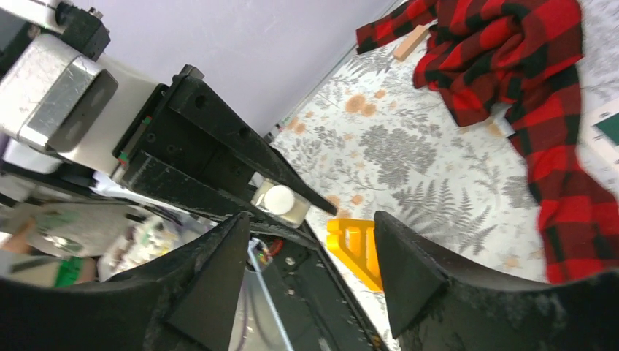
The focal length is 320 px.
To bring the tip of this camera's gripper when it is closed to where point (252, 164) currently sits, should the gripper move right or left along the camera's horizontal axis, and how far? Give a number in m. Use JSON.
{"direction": "left", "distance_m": 0.037}

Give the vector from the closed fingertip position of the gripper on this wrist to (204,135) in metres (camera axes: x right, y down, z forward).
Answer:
(-0.067, -0.046, 0.049)

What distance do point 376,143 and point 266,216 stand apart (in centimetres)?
41.8

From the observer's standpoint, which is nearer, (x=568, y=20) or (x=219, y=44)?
(x=568, y=20)

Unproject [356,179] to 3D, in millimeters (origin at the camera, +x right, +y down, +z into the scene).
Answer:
(80, 1, 576)

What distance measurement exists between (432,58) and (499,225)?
28.9 centimetres

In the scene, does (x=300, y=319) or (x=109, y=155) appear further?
(x=300, y=319)

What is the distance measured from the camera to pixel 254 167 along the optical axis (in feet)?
0.661

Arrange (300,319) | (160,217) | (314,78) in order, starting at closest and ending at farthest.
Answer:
(300,319), (314,78), (160,217)

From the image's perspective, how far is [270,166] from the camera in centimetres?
20.1

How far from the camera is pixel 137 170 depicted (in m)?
0.163

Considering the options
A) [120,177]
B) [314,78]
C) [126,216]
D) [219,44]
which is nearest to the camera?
[120,177]

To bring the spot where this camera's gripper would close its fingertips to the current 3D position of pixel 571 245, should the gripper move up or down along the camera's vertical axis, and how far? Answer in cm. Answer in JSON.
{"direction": "down", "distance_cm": 5.0}

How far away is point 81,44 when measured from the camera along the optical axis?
5.10 inches

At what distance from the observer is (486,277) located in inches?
2.90

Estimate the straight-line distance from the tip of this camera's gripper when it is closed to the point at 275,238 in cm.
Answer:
49.3

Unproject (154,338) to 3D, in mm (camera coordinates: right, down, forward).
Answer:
(-32, 33, 64)

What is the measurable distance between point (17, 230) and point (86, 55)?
2.923ft

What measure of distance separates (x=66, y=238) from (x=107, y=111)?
92.4 cm

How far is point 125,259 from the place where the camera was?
2.924 ft

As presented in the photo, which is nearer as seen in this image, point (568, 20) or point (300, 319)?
point (568, 20)

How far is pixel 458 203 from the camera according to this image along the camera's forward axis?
45.4 cm

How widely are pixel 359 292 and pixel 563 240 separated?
0.897ft

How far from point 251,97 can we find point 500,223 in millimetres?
600

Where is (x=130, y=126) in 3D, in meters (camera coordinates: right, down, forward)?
(-0.100, -0.029, 0.173)

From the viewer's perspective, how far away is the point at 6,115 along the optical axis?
0.396ft

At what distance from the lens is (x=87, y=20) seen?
0.430 ft
